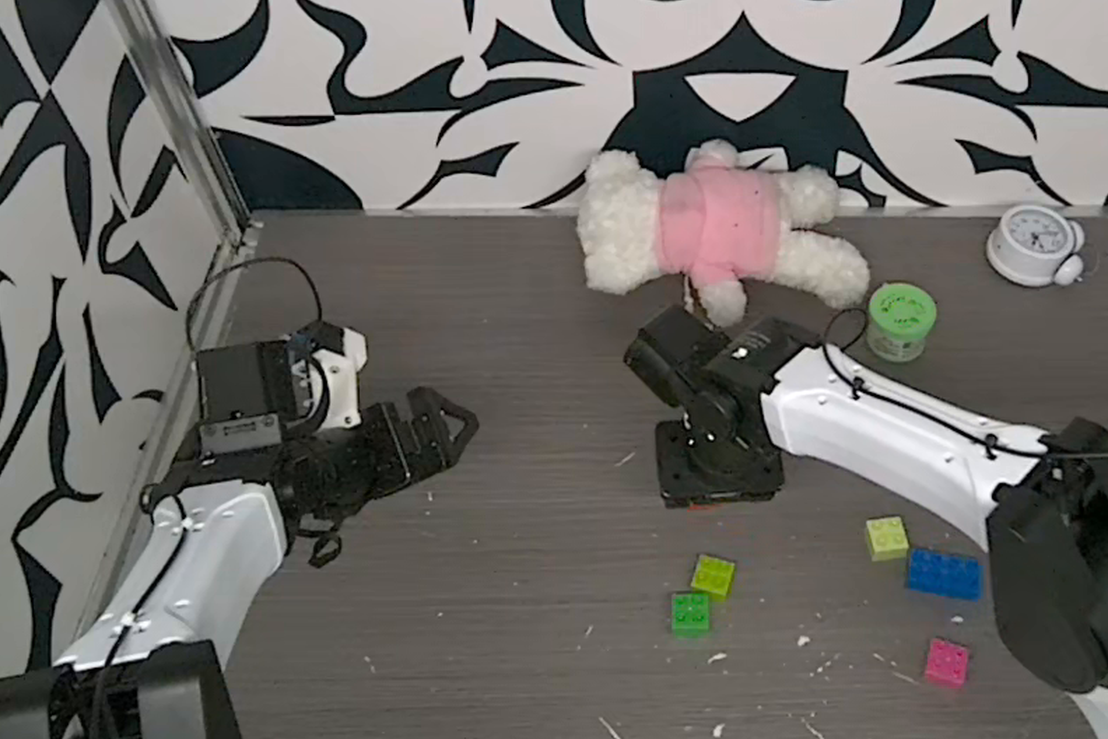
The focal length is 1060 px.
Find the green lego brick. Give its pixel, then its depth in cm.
(691, 609), 90.9 cm
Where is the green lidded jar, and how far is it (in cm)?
(904, 317), 107.7 cm
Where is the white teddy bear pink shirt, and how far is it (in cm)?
(718, 223), 109.9 cm
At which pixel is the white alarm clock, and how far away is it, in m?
(1034, 242), 1.163 m
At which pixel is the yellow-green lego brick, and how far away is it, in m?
(887, 536), 0.956 m
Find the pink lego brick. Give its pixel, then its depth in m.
(950, 662), 0.880 m
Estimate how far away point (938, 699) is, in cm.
87.9
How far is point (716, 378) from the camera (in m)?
0.701
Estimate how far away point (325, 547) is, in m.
0.770
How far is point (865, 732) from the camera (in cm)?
86.3
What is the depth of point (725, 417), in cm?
70.0
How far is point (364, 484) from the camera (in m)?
0.797
